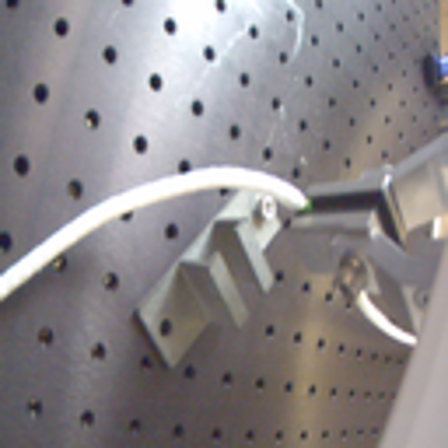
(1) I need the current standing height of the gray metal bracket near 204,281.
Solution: 0.028 m
